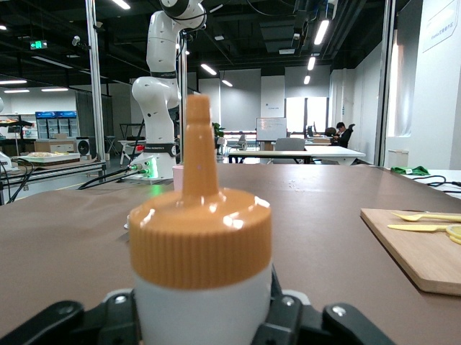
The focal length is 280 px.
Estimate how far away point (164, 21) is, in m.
0.992
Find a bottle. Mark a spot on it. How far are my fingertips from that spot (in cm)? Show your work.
Where the fingertips would meet: pixel (213, 275), depth ≈ 16.4 cm
Bottle: pixel (200, 246), depth ≈ 8.7 cm
Forward = object depth - fingertip depth = 8.7 - 16.4 = -7.7 cm
Right of the fingertips ≈ 0.1 cm
Down from the fingertips ≈ -3.7 cm
Distance = √(forward² + right² + down²) = √((-7.7)² + 0.1² + (-3.7)²) = 8.5 cm
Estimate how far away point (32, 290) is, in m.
0.332
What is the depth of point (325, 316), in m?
0.110
